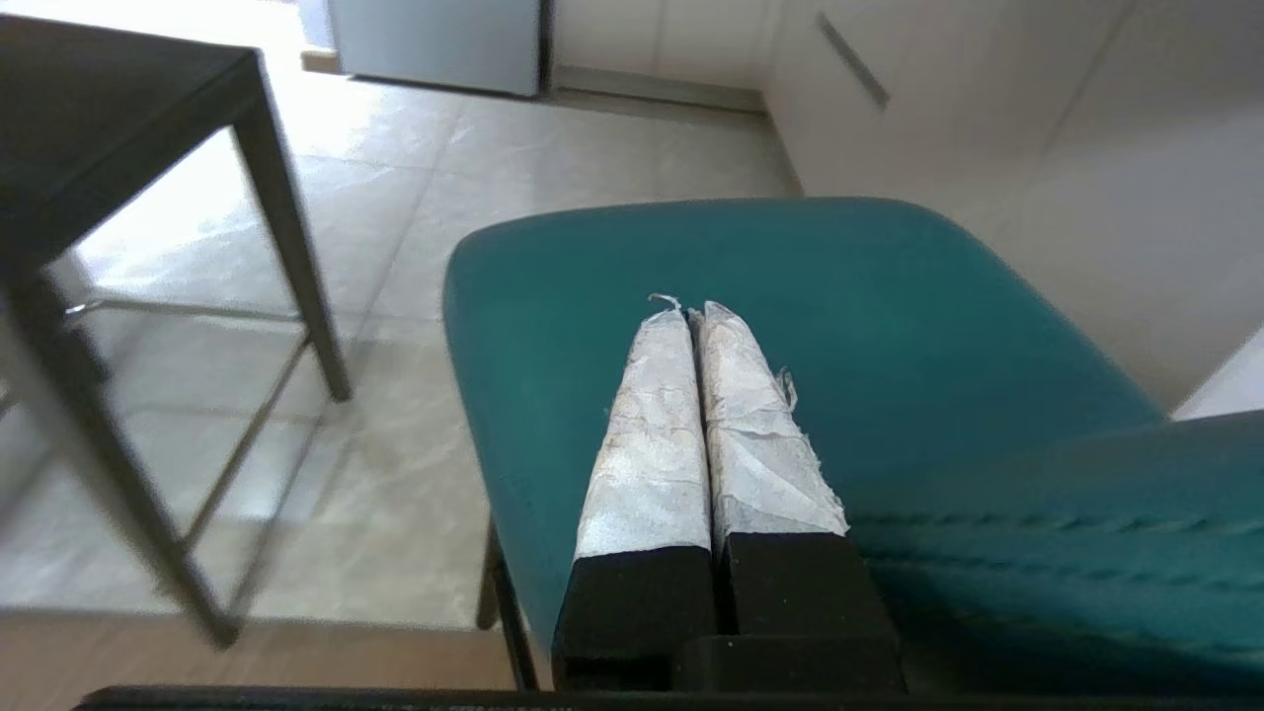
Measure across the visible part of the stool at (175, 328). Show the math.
Physical span: about 58.3 cm
Endpoints: (175, 39), (175, 592)
Apparent span = 592 - 39 = 553 px
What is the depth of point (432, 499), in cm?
98.9
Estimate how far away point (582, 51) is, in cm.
206.6
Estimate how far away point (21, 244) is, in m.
0.43
